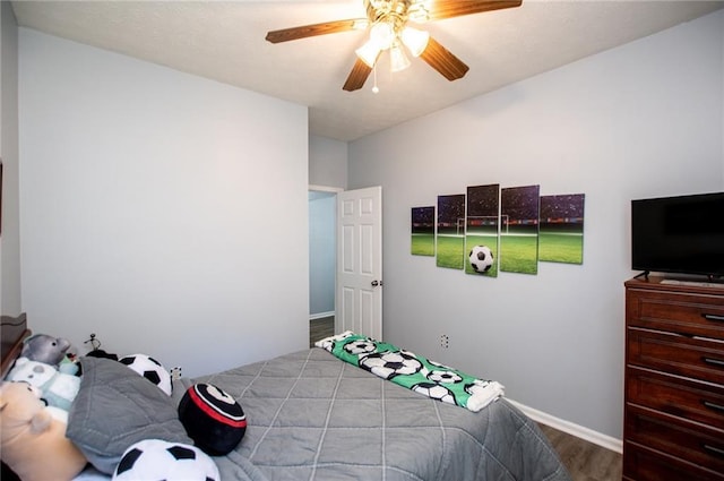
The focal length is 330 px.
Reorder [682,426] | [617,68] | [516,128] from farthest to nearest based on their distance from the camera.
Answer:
[516,128] > [617,68] > [682,426]

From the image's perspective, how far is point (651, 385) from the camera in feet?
5.64

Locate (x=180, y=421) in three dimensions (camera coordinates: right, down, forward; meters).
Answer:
(-0.69, 0.69, 1.27)

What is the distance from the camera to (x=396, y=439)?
131cm

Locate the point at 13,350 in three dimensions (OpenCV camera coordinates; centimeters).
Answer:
(-133, 42, 126)

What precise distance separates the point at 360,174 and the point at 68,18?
2801 millimetres

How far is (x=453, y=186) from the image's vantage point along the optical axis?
3.12 meters

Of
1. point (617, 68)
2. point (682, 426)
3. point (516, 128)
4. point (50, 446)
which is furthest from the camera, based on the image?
point (516, 128)

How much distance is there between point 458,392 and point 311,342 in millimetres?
3250

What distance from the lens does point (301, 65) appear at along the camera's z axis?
2379 mm

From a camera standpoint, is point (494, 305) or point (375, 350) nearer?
point (375, 350)

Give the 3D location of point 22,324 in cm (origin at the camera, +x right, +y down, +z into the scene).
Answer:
(-154, 38, 150)

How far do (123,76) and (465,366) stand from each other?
138 inches

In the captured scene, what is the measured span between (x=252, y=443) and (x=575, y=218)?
7.81ft

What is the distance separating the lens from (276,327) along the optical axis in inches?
118

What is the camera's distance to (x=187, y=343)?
253 centimetres

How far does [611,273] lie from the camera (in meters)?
2.20

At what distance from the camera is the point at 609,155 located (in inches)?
86.7

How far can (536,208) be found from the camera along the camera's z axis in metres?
2.53

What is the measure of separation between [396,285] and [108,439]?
2.90 meters

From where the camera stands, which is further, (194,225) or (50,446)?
(194,225)

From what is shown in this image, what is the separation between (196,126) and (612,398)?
3546 millimetres

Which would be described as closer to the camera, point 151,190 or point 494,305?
point 151,190
